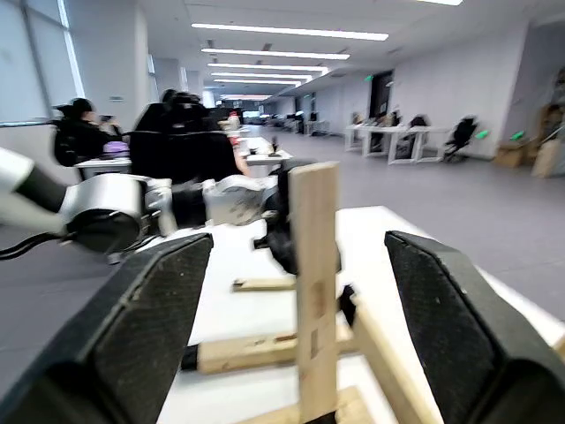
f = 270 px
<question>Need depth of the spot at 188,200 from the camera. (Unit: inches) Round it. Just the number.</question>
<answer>13</answer>
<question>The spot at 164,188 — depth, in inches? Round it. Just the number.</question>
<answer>13</answer>
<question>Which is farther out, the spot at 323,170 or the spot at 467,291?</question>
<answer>spot at 323,170</answer>
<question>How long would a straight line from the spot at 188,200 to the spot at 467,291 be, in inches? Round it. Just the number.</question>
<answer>12</answer>
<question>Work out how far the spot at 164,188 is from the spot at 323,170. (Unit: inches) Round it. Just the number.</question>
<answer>9</answer>
